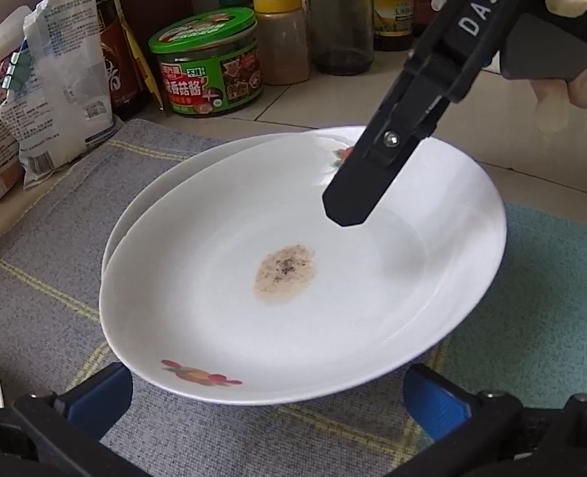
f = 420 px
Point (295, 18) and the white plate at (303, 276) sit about 290 mm from each other.
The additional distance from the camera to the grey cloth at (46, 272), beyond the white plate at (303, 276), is 51 mm.
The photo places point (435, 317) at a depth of 146 mm.
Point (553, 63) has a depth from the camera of 147 mm.
